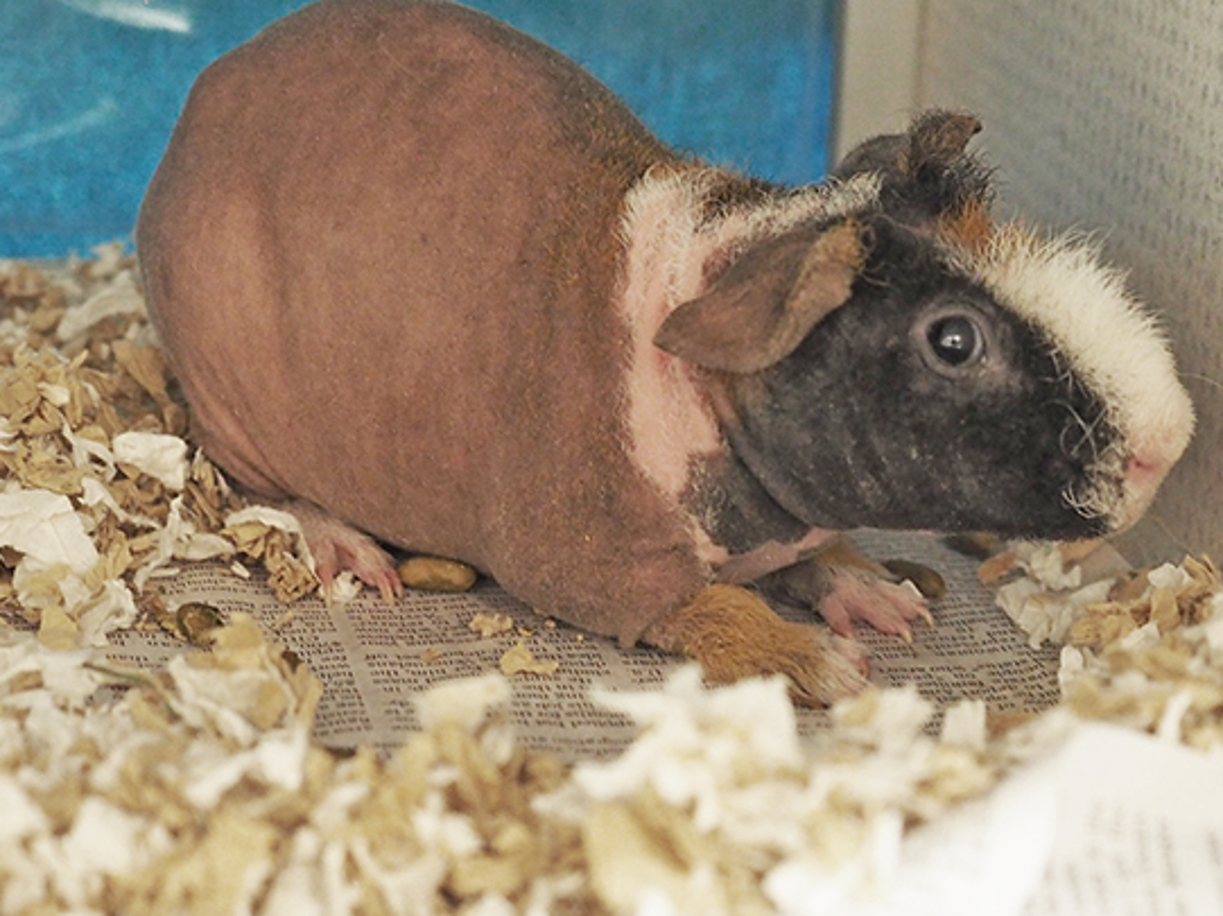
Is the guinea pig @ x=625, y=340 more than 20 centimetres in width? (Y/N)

N

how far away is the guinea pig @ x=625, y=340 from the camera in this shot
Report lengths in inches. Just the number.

25.4

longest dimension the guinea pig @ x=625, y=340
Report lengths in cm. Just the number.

23.0

